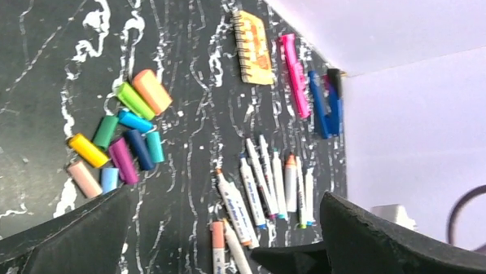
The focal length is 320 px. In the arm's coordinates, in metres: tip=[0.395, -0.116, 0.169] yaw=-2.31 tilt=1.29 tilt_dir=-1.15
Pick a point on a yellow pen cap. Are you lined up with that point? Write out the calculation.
Yellow pen cap: at (78, 143)
Going straight down, the gripper lands at: (56, 207)
Gap right in the image ≈ 0.007 m
Gap up in the image ≈ 0.050 m
Image right, in the arm's axes = (cos(yaw), sin(yaw)) = (cos(-2.31), sin(-2.31)) = (-0.674, -0.739)
Image up, in the arm's axes = (-sin(yaw), cos(yaw)) = (0.739, -0.674)
Move = gap right * image right + gap up * image up = 0.007 * (-0.674, -0.739) + 0.050 * (0.739, -0.674) = (0.032, -0.039) m
Goal = tip + move = (0.395, -0.116) + (0.032, -0.039) = (0.427, -0.155) m
Distance to move = sqrt(0.032^2 + (-0.039)^2) = 0.050 m
Lined up (within 0.02 m)? 0.050 >= 0.02, so no
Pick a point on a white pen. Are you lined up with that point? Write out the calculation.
White pen: at (257, 210)
Going straight down, the gripper lands at: (56, 207)
Gap right in the image ≈ 0.270 m
Gap up in the image ≈ 0.009 m
Image right, in the arm's axes = (cos(yaw), sin(yaw)) = (cos(-2.31), sin(-2.31)) = (-0.674, -0.739)
Image up, in the arm's axes = (-sin(yaw), cos(yaw)) = (0.739, -0.674)
Move = gap right * image right + gap up * image up = 0.270 * (-0.674, -0.739) + 0.009 * (0.739, -0.674) = (-0.175, -0.206) m
Goal = tip + move = (0.395, -0.116) + (-0.175, -0.206) = (0.220, -0.322) m
Distance to move = sqrt((-0.175)^2 + (-0.206)^2) = 0.270 m
Lined up (within 0.02 m)? 0.270 >= 0.02, so no
